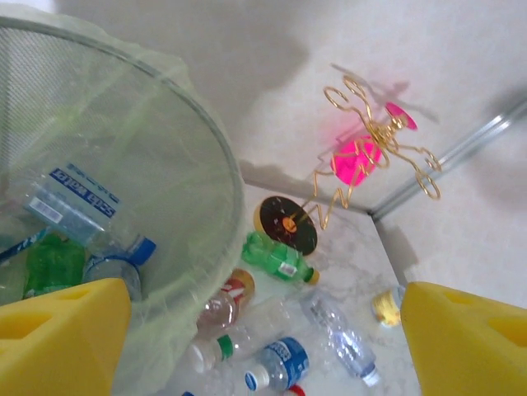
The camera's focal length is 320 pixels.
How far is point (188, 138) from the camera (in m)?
0.327
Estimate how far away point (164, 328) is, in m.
0.181
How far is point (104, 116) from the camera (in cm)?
34.0
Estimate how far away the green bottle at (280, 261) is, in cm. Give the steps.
Physical size ≈ 6.1 cm
Opposite edges: (273, 276), (289, 246)
Size in pixels = √((289 - 273)² + (276 - 246)²) = 34 px
Distance from the camera = focal length · physical size / size in pixels = 320 · 6.1 / 34 = 57.4 cm
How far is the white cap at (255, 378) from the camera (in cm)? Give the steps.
Physical size ≈ 3.3 cm
Opposite edges: (246, 383), (268, 372)
Size in pixels = √((268 - 246)² + (383 - 372)²) = 25 px
Distance from the camera = focal length · physical size / size in pixels = 320 · 3.3 / 25 = 42.2 cm
